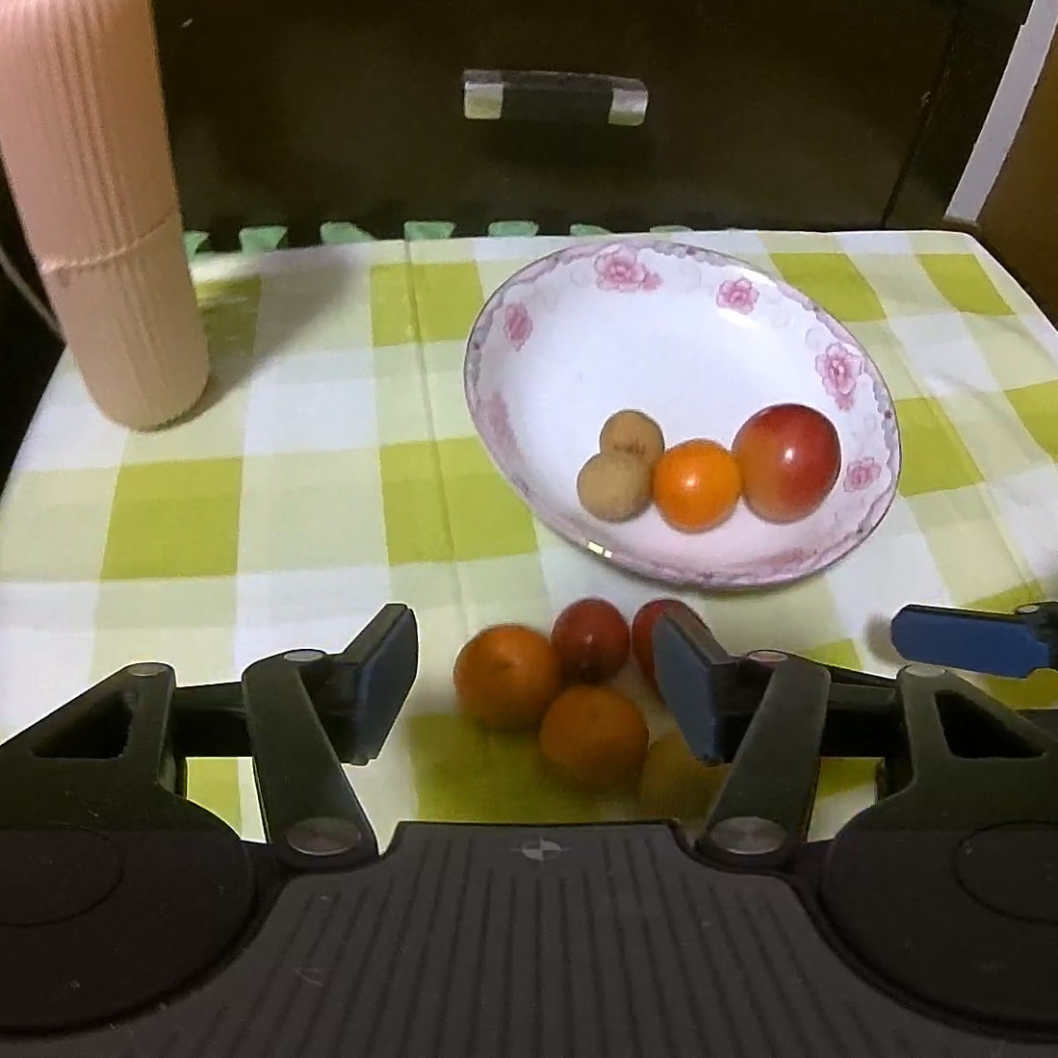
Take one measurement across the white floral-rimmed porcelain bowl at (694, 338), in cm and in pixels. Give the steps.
Real size: about 17.8 cm
Edge pixels: (479, 313), (883, 515)
Size in the image = sqrt((883 - 479)^2 + (515 - 313)^2) = 452 px
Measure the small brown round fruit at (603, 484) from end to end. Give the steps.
Real size: about 2.6 cm
Edge pixels: (577, 482), (650, 490)
Size in the image = sqrt((650 - 577)^2 + (490 - 482)^2) = 73 px
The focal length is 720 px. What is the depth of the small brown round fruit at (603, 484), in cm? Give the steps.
Distance = focal length * real size / size in the image = 720 * 2.6 / 73 = 25.6 cm
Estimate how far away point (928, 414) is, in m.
0.33
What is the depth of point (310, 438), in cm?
28.2
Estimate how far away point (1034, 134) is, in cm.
72.6
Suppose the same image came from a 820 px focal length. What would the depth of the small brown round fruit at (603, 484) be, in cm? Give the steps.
Distance = focal length * real size / size in the image = 820 * 2.6 / 73 = 29.2 cm
